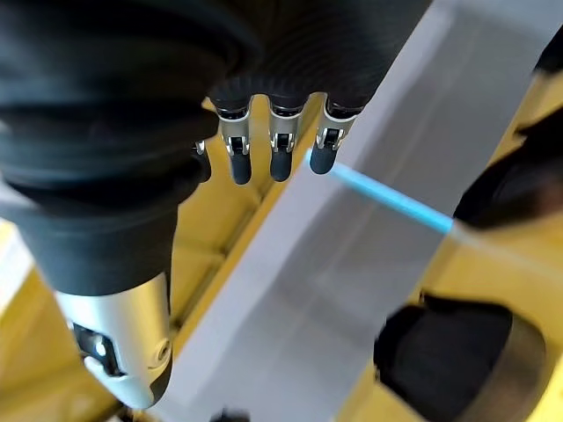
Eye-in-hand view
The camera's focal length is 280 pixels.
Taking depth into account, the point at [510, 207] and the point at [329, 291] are 420mm apart.
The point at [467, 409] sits 183mm from the camera.
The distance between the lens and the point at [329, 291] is 679mm.
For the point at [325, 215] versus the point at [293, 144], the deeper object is the point at [325, 215].
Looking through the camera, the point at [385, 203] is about 708mm away.
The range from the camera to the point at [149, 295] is 69mm.
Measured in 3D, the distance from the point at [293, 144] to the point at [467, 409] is 209mm.
